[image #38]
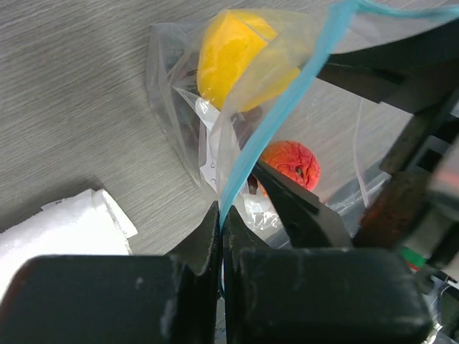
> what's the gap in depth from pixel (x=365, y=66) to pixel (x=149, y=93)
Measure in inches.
It's 5.2 in farther away.
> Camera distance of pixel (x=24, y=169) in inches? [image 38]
9.7 in or so.
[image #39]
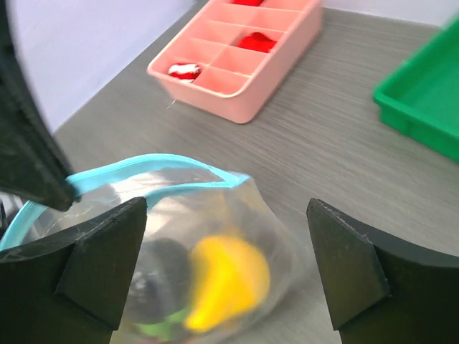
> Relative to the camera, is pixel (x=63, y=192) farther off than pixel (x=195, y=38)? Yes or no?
No
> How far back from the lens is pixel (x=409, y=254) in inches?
3.0 in.
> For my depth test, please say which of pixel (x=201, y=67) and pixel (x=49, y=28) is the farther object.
Pixel (x=49, y=28), by depth.
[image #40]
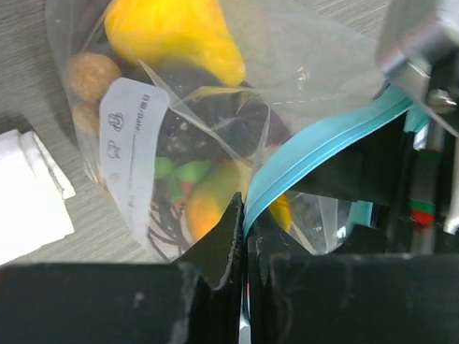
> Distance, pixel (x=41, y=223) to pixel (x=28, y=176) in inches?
Straight line: 1.3 in.
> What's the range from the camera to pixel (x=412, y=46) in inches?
It's about 3.5 in away.
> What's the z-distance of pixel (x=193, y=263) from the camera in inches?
It's about 3.2 in away.
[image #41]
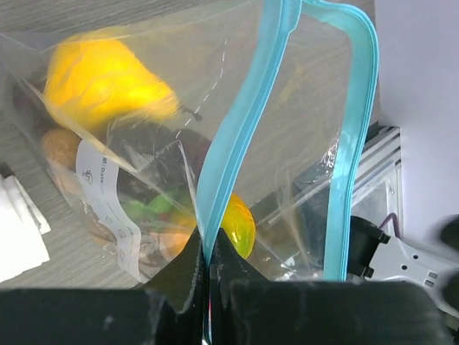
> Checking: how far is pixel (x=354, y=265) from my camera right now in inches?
The depth is 17.2 in.
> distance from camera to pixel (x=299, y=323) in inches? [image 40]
The depth is 1.2 in.
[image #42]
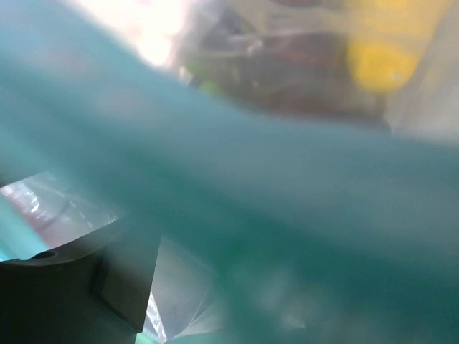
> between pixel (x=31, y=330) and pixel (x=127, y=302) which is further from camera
Probably pixel (x=127, y=302).
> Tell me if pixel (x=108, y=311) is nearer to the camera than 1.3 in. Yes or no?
No
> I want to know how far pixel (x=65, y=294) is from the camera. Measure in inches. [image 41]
I'd say 1.3 in.
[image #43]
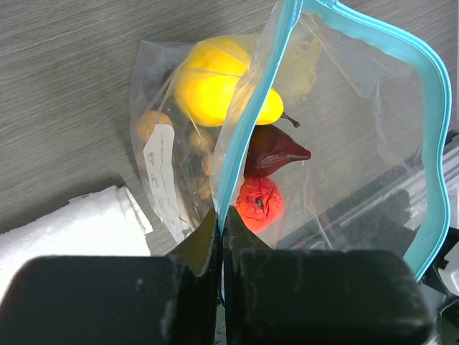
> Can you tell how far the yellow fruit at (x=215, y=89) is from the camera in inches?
8.6 in, roughly.
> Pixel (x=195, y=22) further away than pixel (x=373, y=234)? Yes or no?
No
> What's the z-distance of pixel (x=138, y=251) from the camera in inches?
Its depth is about 10.4 in.
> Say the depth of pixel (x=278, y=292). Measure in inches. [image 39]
That's 13.1 in.
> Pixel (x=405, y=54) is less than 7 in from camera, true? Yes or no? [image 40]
Yes
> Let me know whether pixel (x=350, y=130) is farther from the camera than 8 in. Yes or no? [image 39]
Yes
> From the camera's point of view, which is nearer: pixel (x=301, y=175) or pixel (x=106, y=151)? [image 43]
Pretty sure it's pixel (x=106, y=151).
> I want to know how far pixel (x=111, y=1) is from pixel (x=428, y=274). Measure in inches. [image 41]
Close to 17.6 in.
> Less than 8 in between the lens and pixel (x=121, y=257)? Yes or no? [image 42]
Yes
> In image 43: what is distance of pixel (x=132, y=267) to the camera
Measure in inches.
Around 1.3 in.
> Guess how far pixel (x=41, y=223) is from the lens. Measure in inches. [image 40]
Around 10.2 in.
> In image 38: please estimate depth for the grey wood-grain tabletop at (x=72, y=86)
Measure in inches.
About 9.6 in from the camera.
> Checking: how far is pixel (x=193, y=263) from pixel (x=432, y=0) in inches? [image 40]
Around 3.4 in, point to point.
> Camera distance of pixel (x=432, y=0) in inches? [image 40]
It's 3.5 in away.
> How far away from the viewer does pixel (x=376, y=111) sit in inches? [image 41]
That's 26.0 in.
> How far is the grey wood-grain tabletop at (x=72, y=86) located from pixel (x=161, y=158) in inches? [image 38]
Estimated: 4.1 in.
